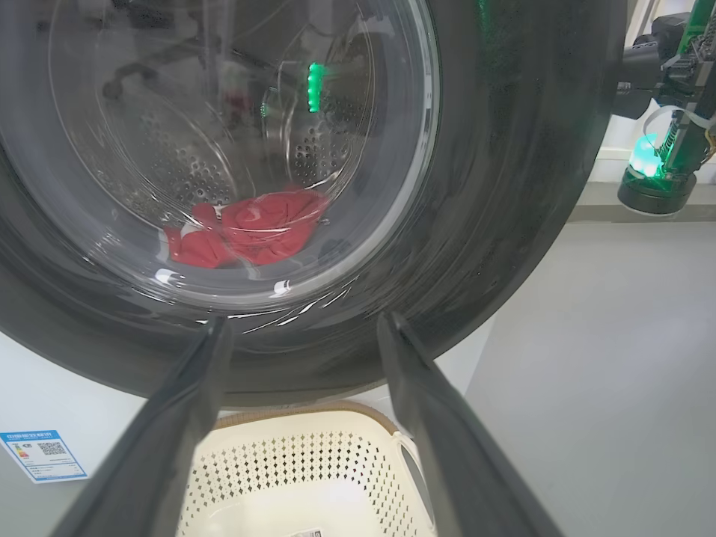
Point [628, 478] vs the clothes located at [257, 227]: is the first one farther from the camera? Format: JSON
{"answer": true}
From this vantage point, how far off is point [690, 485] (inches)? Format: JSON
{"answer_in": 22.7}
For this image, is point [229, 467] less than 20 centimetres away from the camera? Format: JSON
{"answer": false}
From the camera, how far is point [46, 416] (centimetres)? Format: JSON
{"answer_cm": 36.5}
